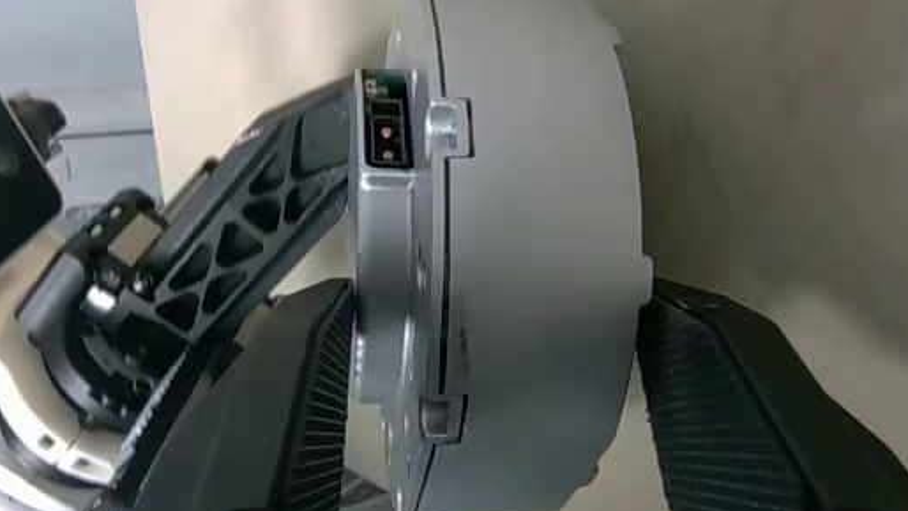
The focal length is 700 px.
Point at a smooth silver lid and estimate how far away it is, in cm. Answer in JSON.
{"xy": [550, 244], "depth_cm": 8.3}
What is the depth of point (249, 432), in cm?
6.6
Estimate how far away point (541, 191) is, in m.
0.084
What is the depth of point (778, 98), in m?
0.098
